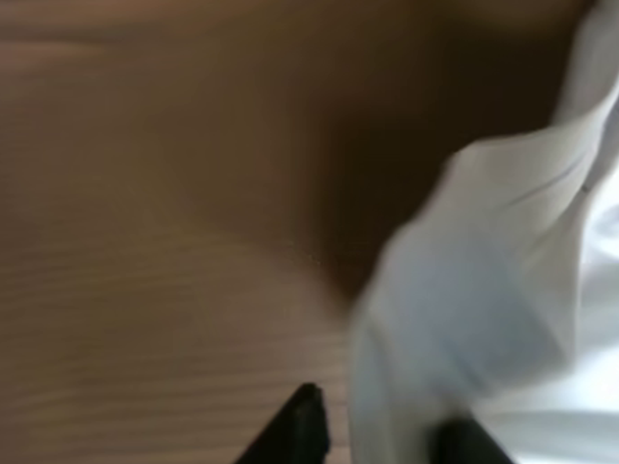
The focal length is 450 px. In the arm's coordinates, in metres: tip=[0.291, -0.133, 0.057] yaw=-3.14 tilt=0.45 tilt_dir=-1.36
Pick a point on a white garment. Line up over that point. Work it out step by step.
White garment: pixel (586, 288)
Going straight down, the gripper lands at: (388, 341)
Error right in the picture ≈ 0.065 m
Error up in the picture ≈ 0.020 m
Picture right, in the arm's axes = (cos(yaw), sin(yaw)) = (cos(-3.14), sin(-3.14)) = (-1.000, -0.002)
Picture up, in the arm's axes = (-sin(yaw), cos(yaw)) = (0.002, -1.000)
Move = error right × picture right + error up × picture up = 0.065 × (-1.000, -0.002) + 0.020 × (0.002, -1.000) = (-0.065, -0.020) m
Target = tip + move = (0.291, -0.133) + (-0.065, -0.020) = (0.226, -0.153) m
Distance to move = √((-0.065)² + (-0.020)²) = 0.068 m
Lined up before moving (within 0.02 m)? 0.068 ≥ 0.02, so no
